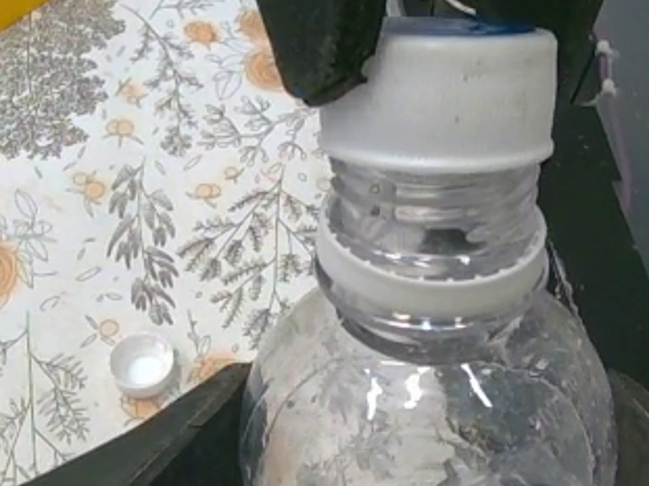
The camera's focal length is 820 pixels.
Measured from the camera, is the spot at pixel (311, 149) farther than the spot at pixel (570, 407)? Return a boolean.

true

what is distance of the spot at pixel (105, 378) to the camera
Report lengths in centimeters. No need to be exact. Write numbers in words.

forty-two centimetres

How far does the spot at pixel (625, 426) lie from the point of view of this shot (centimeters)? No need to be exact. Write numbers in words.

twelve centimetres

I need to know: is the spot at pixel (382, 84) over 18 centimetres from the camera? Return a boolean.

false

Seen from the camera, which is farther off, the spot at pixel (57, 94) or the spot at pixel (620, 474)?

the spot at pixel (57, 94)

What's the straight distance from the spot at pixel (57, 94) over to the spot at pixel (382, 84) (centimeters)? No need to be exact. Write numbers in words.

forty-seven centimetres

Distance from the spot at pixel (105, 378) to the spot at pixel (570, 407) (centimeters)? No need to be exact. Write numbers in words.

thirty-four centimetres

